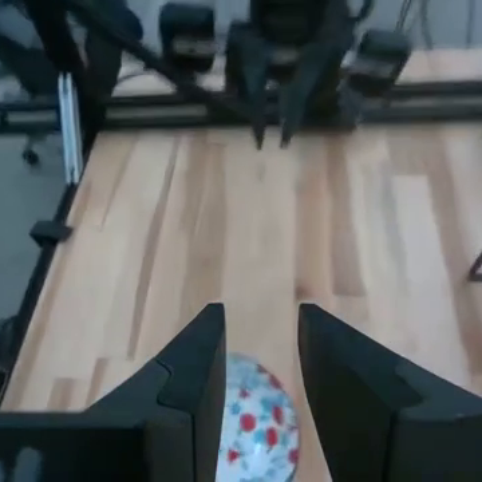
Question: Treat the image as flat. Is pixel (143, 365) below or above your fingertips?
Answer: below

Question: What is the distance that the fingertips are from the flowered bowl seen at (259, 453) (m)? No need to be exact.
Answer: 0.28 m

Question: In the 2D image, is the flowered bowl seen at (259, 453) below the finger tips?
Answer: yes

